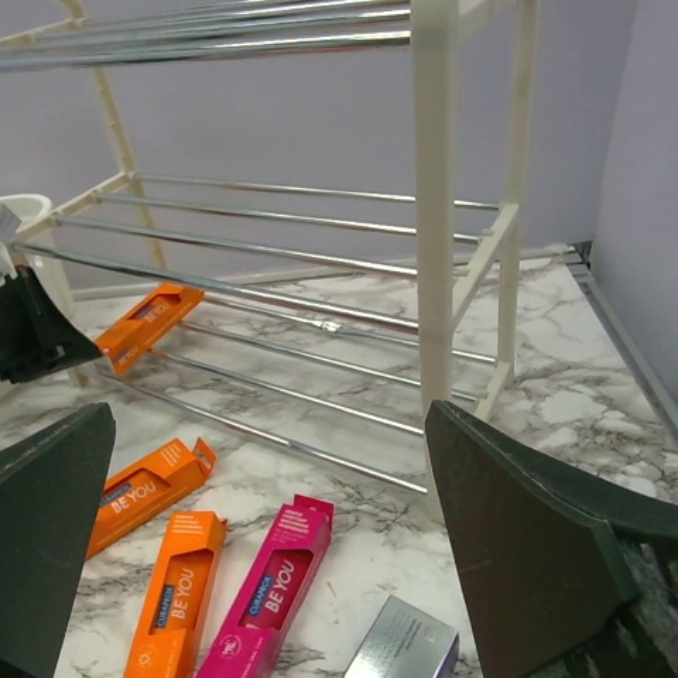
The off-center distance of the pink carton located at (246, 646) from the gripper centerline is 0.9 inches to the left.
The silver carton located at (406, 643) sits 10.3 inches from the gripper's fingertips.
